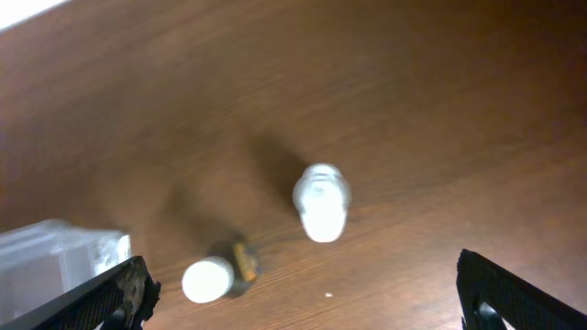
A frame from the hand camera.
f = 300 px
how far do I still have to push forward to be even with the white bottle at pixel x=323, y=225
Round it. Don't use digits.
eleven centimetres
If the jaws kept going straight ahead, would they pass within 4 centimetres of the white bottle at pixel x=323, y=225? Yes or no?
no
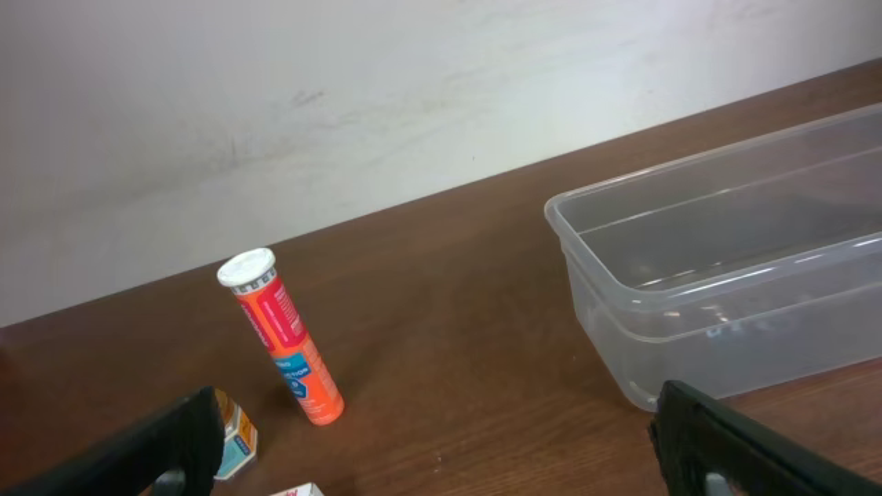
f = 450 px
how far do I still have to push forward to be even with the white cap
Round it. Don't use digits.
sixteen centimetres
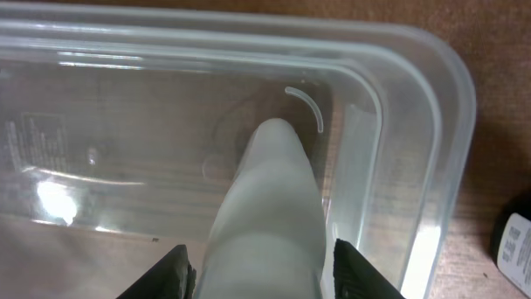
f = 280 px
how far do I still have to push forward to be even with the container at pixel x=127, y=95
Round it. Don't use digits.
ten centimetres
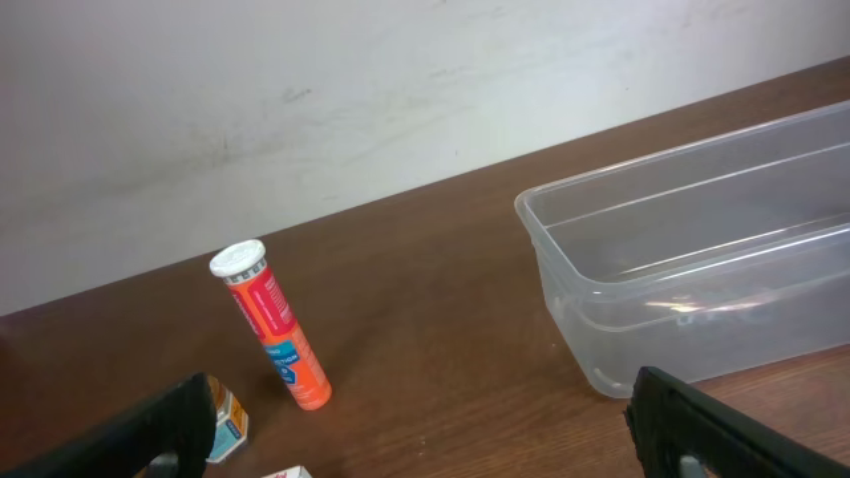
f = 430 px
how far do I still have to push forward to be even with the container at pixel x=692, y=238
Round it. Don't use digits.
twenty-four centimetres
